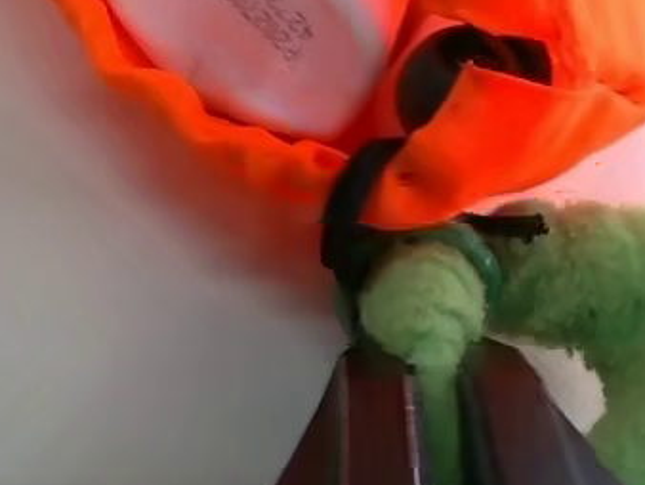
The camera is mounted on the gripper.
Determine whether pixel column 449, row 474 is positioned at a distance of less than 4 cm from the camera. (yes/no)
No.
please estimate depth for pixel column 193, row 48
I need it in cm. No need to be exact. Digits only.
11
I'd like to know the distance between pixel column 428, row 379 and pixel column 638, row 289. I need it in cm. No need to be exact. Digits only.
4
How far from the camera would you say pixel column 638, row 289 is (cm)? No need to be exact. Digits only.
10
What's the distance between pixel column 390, row 197 and pixel column 323, row 94 (cm)? No need to be exact. Digits only.
2
Let me know the depth of pixel column 390, row 197. I need it in cm. No need to be exact. Digits only.
9
